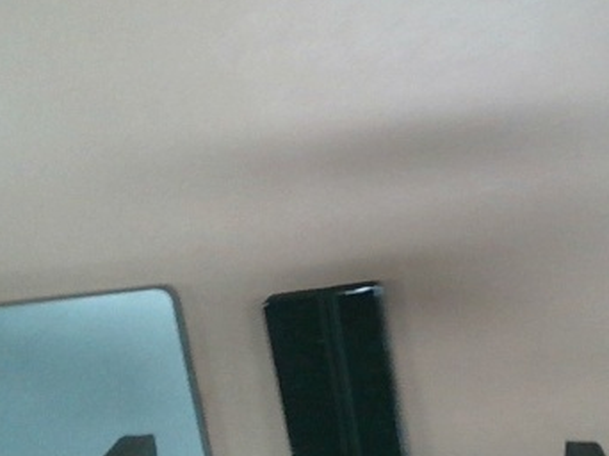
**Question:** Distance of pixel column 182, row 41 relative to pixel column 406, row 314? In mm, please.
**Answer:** 205mm.

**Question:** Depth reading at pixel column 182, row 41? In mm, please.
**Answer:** 402mm.

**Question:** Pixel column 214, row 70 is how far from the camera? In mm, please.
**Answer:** 402mm.

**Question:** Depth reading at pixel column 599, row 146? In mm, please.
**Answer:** 372mm.

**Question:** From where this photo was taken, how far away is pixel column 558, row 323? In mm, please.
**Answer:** 399mm.

